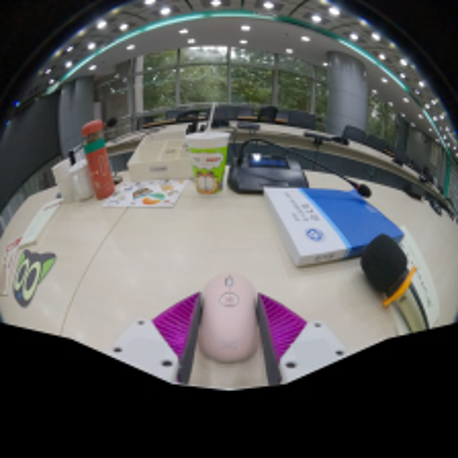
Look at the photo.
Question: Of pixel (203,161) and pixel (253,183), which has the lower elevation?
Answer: pixel (253,183)

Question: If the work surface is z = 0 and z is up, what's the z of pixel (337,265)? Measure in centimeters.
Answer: 0.0

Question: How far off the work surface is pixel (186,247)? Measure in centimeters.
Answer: 0.0

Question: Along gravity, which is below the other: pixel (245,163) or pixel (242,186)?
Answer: pixel (242,186)

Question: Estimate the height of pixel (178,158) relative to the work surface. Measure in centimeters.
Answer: 5.7

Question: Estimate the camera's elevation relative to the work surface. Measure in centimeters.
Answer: 19.1

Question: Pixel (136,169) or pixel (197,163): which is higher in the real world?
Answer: pixel (197,163)

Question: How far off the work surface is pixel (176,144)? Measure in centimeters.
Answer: 8.7

